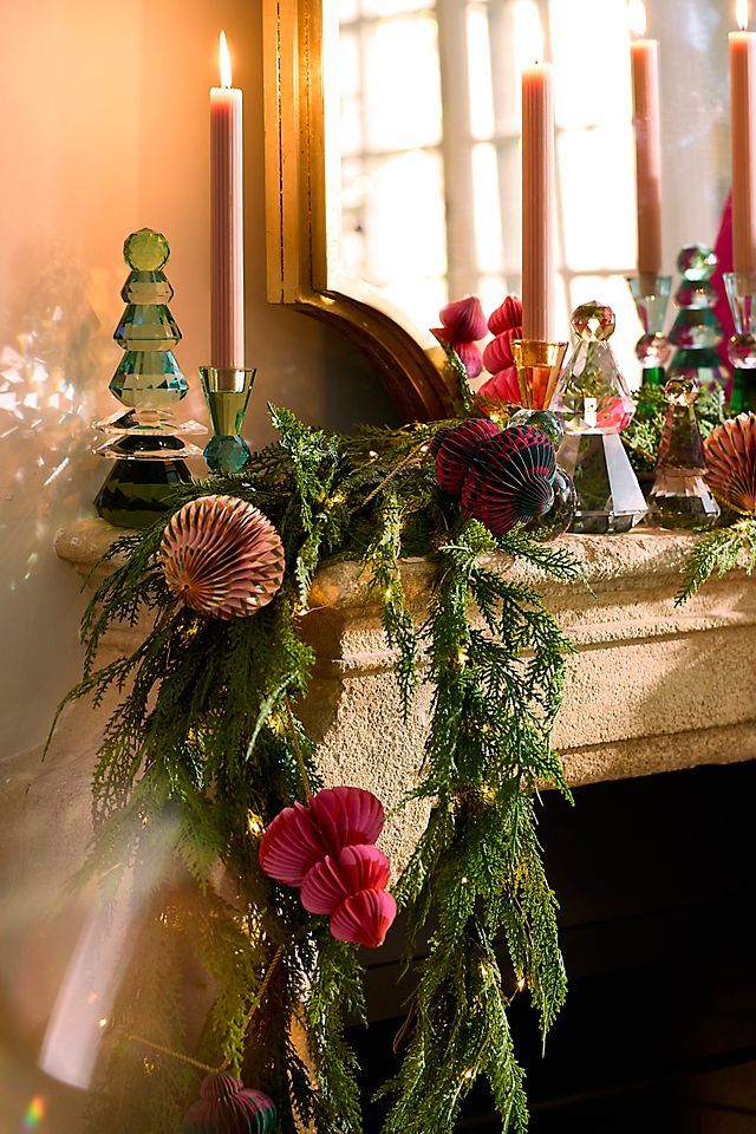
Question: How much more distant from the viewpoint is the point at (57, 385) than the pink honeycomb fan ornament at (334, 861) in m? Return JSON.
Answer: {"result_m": 0.28}

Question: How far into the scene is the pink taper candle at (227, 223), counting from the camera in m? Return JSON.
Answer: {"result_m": 1.37}

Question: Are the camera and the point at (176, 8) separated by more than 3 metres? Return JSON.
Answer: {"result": false}

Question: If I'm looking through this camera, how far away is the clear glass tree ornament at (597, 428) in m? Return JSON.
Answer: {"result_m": 1.43}

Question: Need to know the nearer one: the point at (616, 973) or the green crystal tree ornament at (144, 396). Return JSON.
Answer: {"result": "green crystal tree ornament at (144, 396)"}

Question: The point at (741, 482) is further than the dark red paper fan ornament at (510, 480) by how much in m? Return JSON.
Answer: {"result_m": 0.21}

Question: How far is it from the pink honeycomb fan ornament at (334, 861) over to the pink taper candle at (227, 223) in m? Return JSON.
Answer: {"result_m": 0.50}

